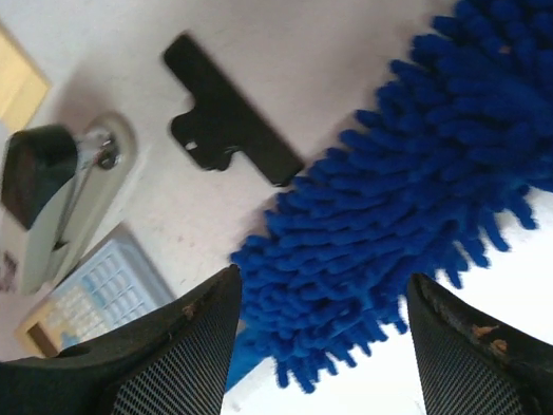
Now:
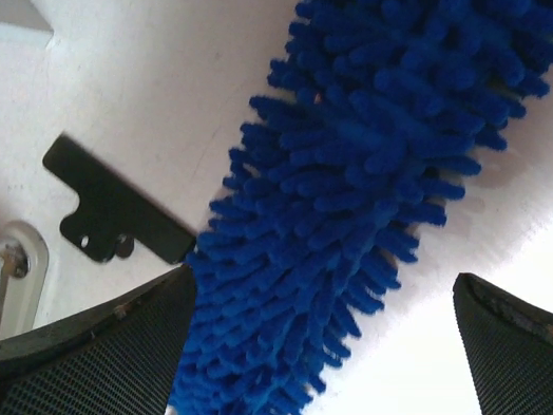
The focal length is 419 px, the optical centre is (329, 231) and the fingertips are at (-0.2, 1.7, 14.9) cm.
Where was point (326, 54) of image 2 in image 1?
[524, 7]
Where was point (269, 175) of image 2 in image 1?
[426, 116]
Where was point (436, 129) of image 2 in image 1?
out of view
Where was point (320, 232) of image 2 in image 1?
[463, 181]
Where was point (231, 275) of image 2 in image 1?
[352, 205]
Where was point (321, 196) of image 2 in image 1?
[478, 146]
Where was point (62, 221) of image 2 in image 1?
[174, 119]
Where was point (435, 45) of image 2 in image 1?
out of view
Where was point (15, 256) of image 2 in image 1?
[105, 147]
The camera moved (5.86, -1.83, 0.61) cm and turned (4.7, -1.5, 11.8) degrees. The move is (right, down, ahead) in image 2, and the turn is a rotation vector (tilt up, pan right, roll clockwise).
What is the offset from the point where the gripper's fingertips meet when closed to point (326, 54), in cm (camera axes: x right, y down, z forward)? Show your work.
Same point in image 1: (524, 7)
Lens distortion: small
With the camera's turn undone = (524, 7) rotated by (-4.7, 1.5, -11.8) degrees = (484, 13)
Parallax in x = 484 - 326 = 158 px
Pixels from centre = 484 - 329 = 155 px
Depth = (focal length × move right - pixels from centre × move ahead) / parallax = (419 × 5.86 - 155 × 0.61) / 158 = (2455.34 - 94.55) / 158 = 2360.79 / 158 = 14.9 cm
Right of the camera = (x - centre x) × depth / focal length = (326 - 329) × 14.9 / 419 = -0.1 cm
Down from the camera = (y - centre y) × depth / focal length = (54 - 231) × 14.9 / 419 = -6.3 cm
Offset = (right, down, depth) - fingertips = (-0.1, -6.3, 14.9) - (-0.2, 1.7, 14.9) = (0.1, -8.0, 0.0) cm
Between the fingers? no
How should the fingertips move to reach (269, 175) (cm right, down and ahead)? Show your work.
Same point in image 1: (426, 116)
Lens distortion: small
With the camera's turn undone = (426, 116) rotated by (-4.7, 1.5, -11.8) degrees = (414, 133)
Parallax in x = 414 - 269 = 145 px
Pixels from centre = 414 - 329 = 85 px
Depth = (focal length × move right - pixels from centre × move ahead) / parallax = (419 × 5.86 - 85 × 0.61) / 145 = (2455.34 - 51.85) / 145 = 2403.49 / 145 = 16.6 cm
Right of the camera = (x - centre x) × depth / focal length = (269 - 329) × 16.6 / 419 = -2.4 cm
Down from the camera = (y - centre y) × depth / focal length = (175 - 231) × 16.6 / 419 = -2.2 cm
Offset = (right, down, depth) - fingertips = (-2.4, -2.2, 16.6) - (-0.2, 1.7, 14.9) = (-2.2, -3.9, 1.7) cm
Between the fingers? no
